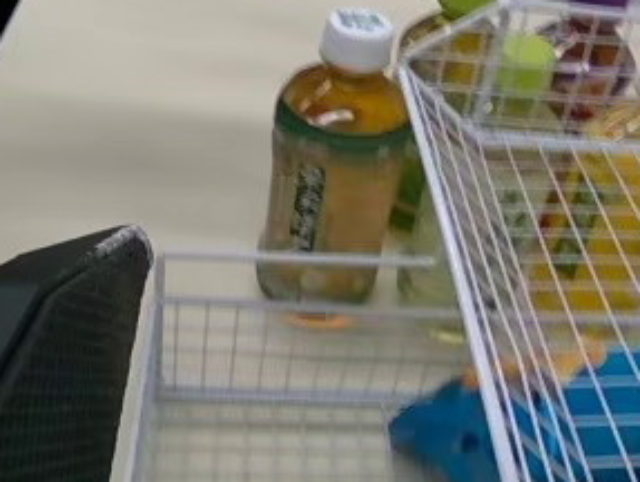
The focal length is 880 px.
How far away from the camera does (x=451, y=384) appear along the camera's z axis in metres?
0.34

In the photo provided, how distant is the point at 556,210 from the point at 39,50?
1.225ft

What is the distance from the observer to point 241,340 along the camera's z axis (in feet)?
1.35

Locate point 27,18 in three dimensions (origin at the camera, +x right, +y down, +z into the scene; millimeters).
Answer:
(-204, -156, 615)

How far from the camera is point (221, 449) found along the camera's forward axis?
36.7cm

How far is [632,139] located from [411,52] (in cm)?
13.4

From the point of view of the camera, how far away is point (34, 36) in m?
0.60

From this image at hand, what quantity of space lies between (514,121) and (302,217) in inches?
4.17

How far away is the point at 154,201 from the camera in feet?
1.56

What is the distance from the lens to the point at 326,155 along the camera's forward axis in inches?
14.42

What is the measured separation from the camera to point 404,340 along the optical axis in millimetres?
420

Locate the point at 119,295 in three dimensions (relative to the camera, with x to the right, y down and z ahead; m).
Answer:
(-0.021, 0.005, 0.093)

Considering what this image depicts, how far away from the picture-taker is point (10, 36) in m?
0.59

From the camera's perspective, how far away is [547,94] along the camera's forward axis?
1.135 feet

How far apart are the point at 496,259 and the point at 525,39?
140 mm

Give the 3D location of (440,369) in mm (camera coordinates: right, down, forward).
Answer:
(56, 59, 407)

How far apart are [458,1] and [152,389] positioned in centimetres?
21.8
